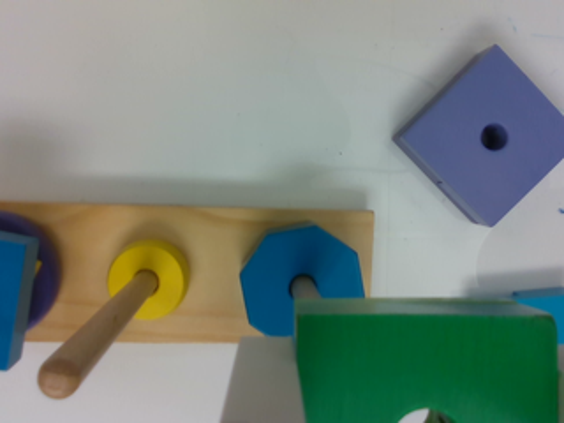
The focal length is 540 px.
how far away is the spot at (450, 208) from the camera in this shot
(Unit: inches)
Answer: 14.2in
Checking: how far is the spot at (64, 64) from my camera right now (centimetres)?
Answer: 34.3cm
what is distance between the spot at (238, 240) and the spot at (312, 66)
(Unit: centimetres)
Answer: 12.2cm
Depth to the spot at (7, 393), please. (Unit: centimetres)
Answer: 35.7cm
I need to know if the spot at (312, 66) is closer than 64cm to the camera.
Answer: yes
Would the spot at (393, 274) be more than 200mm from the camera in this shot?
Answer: yes
